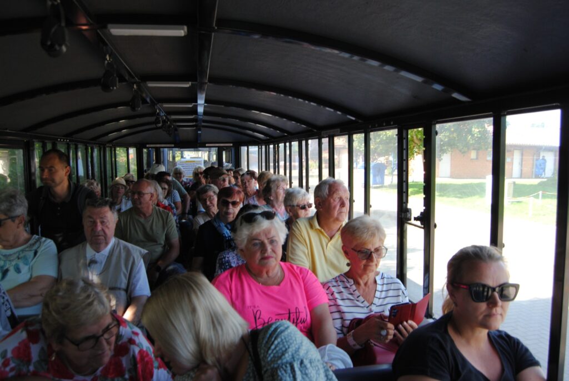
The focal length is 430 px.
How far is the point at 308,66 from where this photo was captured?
4848mm

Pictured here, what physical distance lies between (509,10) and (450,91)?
4.71 feet

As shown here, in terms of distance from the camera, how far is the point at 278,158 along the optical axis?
557 inches

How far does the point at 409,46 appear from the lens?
3.47m

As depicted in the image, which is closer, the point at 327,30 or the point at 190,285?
the point at 190,285

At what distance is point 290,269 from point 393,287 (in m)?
0.74

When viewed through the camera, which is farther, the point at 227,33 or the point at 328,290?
the point at 227,33

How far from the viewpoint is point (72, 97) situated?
6.80 meters

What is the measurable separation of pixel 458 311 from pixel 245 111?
8.38 metres

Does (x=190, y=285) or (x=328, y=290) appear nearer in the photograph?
(x=190, y=285)

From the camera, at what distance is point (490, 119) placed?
391 centimetres

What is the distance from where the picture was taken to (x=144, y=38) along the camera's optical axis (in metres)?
4.26

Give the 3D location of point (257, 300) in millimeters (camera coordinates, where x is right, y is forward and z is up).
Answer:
(-168, 2662, -688)

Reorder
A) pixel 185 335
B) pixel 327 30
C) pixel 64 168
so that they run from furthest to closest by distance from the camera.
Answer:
1. pixel 64 168
2. pixel 327 30
3. pixel 185 335

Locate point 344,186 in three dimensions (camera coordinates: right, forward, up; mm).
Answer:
(574, 4062, 40)

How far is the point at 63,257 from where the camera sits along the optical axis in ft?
11.1

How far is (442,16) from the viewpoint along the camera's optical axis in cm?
279

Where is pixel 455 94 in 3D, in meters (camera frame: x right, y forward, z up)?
(1.56, 3.91, 0.88)

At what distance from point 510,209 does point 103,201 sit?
3.46 m

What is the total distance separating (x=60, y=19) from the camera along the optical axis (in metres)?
2.72

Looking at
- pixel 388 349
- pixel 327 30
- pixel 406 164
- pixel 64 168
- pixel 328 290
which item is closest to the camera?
pixel 388 349

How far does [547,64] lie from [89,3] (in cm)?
331

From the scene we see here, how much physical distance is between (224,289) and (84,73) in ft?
13.3
